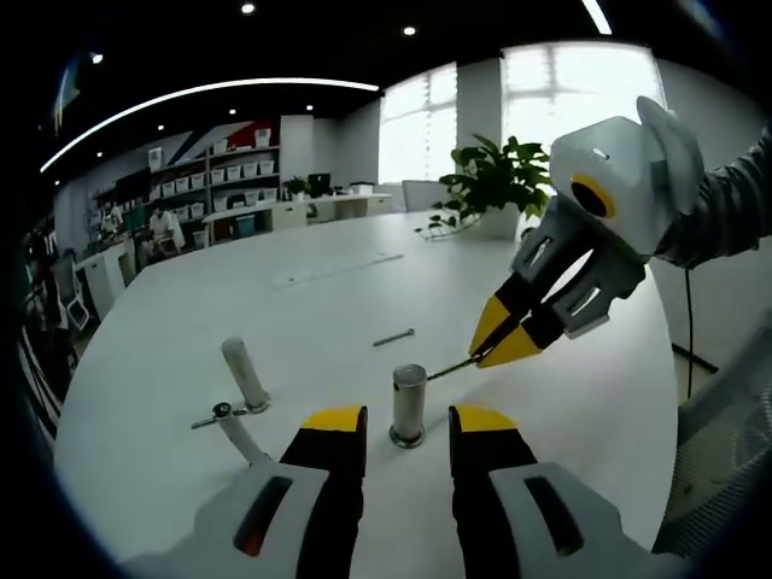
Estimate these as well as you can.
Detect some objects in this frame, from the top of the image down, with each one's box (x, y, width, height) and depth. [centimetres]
white storage bin: [255, 128, 16, 19], 359.2 cm
green potted plant: [416, 134, 134, 105], 70.6 cm
white storage bin: [259, 160, 16, 15], 381.4 cm
white storage bin: [242, 162, 16, 17], 362.1 cm
white storage bin: [227, 165, 14, 16], 344.4 cm
white storage bin: [211, 169, 13, 16], 330.1 cm
green potted plant: [283, 176, 27, 24], 277.0 cm
white desk: [203, 194, 188, 51], 244.0 cm
white storage bin: [189, 203, 16, 15], 327.4 cm
metal cylinder: [221, 337, 49, 77], 15.4 cm
metal cylinder: [390, 364, 37, 85], 15.4 cm
metal cylinder: [212, 403, 55, 61], 10.6 cm

